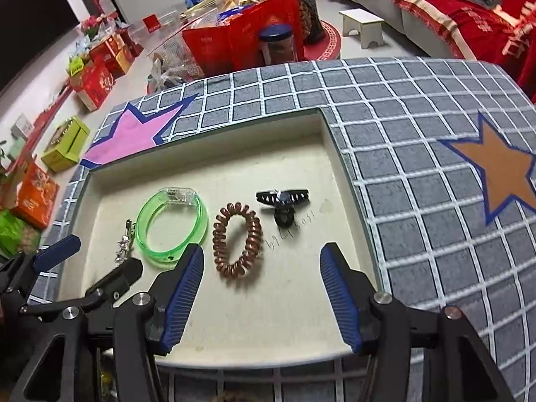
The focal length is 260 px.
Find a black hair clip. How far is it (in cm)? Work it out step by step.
Pixel: (284, 200)
Endpoints: (282, 190), (283, 227)
Apparent size = sqrt((283 - 282)^2 + (227 - 190)^2) = 37 px
True size: about 3.0 cm
Distance from the camera = focal length * true size / apparent size = 260 * 3.0 / 37 = 21.1 cm
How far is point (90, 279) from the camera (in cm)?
21.9
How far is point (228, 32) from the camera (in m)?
0.56
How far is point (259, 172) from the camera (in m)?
0.25
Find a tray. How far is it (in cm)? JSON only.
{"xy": [270, 318], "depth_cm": 16.6}
